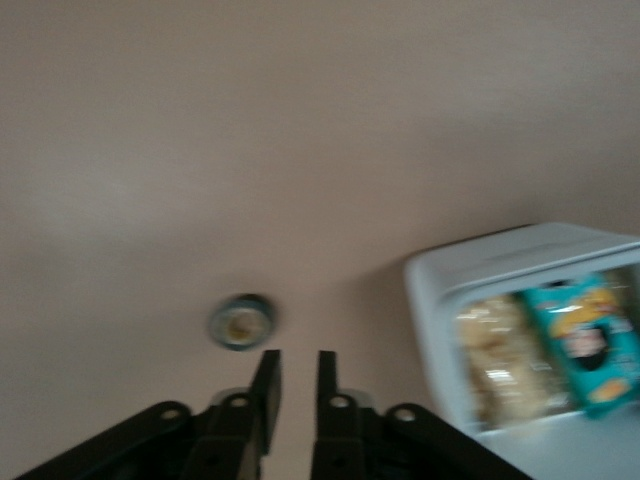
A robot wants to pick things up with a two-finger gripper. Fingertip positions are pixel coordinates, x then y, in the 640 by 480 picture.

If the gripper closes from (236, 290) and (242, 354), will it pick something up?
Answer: Yes

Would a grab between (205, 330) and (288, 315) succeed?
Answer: No

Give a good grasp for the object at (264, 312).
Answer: [[241, 360], [246, 282]]

